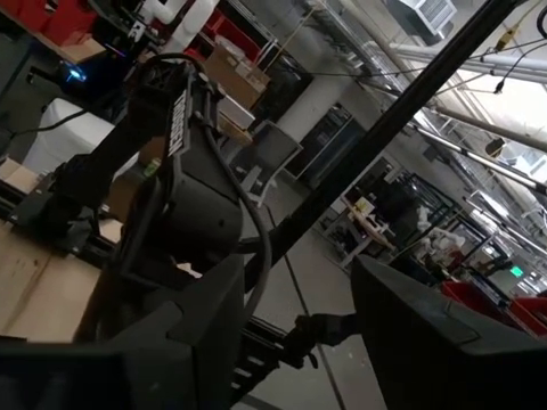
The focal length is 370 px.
**Question:** Range to point <75, 189>? No need to be exact.
**Answer:** About 0.6 m

**Question:** I need the actual distance from point <332, 365> to point <222, 377>, not the on-screen one. No need to be exact.
**Answer:** About 3.2 m

**Question:** Does point <479, 199> appear closer to the camera than point <105, 188> in this picture? Yes or no?
**Answer:** No

**Question:** How far off is point <280, 308> from point <105, 188>? No need to be exact.
**Answer:** About 2.8 m

**Question:** Please tell me whether point <222, 377> or point <332, 365> is farther from the camera.
**Answer:** Point <332, 365>

